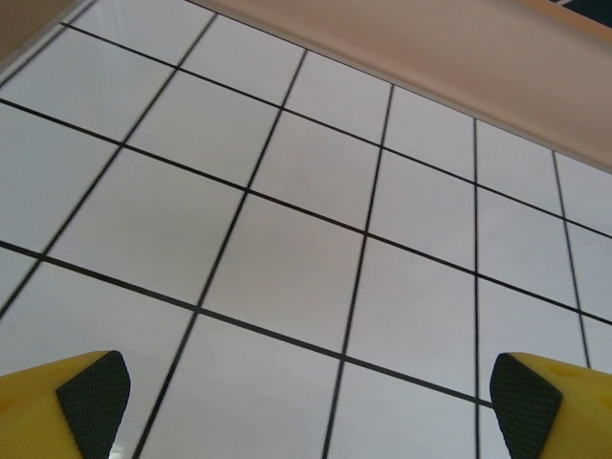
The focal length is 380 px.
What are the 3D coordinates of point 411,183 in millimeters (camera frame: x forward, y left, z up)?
(343, -98, 44)

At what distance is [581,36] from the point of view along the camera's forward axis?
364 millimetres

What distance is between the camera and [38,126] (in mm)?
275

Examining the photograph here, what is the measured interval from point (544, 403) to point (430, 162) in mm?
315

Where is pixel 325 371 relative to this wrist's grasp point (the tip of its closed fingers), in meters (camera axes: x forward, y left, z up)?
(0.148, -0.012, -0.055)

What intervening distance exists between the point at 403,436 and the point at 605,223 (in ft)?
1.06

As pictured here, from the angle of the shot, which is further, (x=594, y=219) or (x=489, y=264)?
(x=594, y=219)

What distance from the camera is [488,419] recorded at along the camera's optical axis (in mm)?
254

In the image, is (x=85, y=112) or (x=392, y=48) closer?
(x=85, y=112)

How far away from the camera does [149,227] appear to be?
259 millimetres

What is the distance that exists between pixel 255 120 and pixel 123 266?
16.8cm

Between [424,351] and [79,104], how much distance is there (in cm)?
32.0

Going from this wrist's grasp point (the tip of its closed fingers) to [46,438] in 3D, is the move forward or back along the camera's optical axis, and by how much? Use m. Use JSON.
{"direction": "back", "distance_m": 0.026}

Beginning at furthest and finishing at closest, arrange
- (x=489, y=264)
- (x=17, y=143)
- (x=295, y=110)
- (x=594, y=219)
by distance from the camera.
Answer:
(x=594, y=219) → (x=295, y=110) → (x=489, y=264) → (x=17, y=143)

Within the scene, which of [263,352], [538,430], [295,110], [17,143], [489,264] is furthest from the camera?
[295,110]

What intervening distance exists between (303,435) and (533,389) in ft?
0.57

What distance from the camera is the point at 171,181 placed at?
0.922 ft

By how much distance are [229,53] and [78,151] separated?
6.85 inches

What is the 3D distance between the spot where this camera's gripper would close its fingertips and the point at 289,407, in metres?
0.15

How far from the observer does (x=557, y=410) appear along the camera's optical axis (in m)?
0.07

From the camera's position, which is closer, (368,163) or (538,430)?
(538,430)

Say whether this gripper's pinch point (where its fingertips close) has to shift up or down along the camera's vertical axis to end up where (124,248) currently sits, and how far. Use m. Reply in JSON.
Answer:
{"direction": "up", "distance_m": 0.023}

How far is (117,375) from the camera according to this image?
9.0cm

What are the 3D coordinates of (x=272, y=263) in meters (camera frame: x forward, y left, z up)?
(0.269, 0.023, -0.023)

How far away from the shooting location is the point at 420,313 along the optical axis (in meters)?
0.28

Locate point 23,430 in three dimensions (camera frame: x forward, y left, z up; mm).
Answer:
(62, 47, -33)

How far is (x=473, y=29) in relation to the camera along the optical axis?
0.38 m
